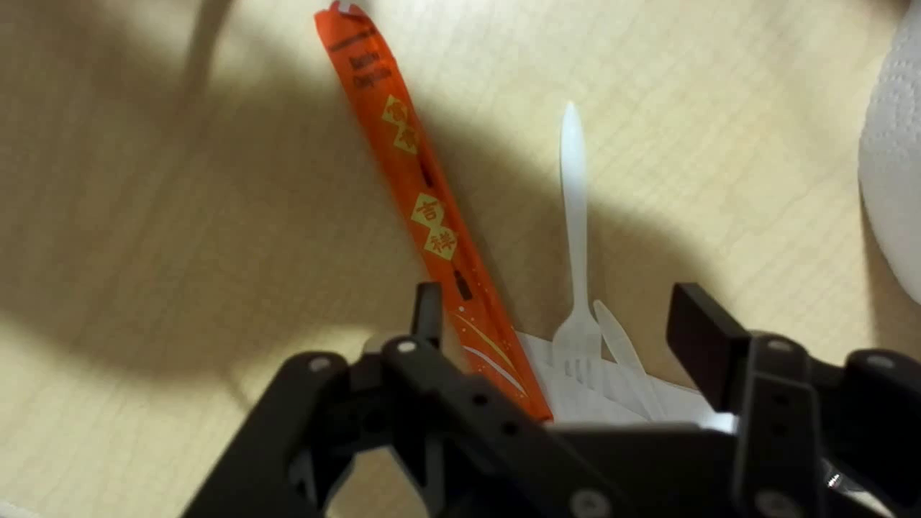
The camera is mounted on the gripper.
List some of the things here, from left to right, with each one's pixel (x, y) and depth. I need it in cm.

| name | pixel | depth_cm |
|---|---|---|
| red chopsticks packet | [367, 70] | 22.2 |
| white napkin | [570, 401] | 27.9 |
| white plastic fork | [576, 342] | 26.9 |
| white plastic knife | [618, 343] | 27.0 |

